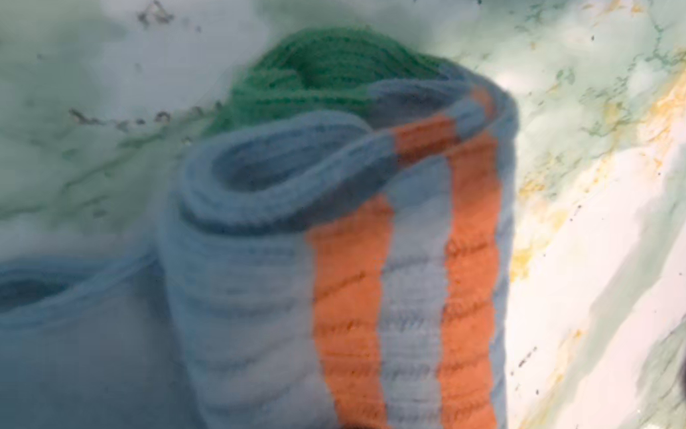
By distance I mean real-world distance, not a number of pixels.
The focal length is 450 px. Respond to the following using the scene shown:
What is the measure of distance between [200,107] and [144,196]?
0.017 m

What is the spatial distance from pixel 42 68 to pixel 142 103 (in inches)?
0.56

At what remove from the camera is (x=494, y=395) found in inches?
3.46

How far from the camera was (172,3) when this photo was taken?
0.074 meters

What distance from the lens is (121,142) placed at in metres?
0.076

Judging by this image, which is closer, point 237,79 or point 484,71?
point 237,79

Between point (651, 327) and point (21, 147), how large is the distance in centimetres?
21.0

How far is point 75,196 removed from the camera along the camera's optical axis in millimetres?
74

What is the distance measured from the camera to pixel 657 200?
6.18 inches

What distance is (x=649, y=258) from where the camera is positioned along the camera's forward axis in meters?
0.164

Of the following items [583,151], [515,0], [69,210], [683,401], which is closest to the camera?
[69,210]

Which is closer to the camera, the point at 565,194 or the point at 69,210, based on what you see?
the point at 69,210

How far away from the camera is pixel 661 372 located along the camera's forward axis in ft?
0.623

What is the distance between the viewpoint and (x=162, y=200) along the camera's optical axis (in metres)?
0.081

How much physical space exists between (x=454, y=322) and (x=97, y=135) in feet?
0.216

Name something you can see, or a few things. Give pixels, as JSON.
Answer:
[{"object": "socks", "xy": [385, 312]}]

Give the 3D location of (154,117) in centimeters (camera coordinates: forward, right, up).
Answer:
(7.7, -3.2, 1.6)

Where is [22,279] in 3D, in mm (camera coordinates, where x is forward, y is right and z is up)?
(73, -50, -9)
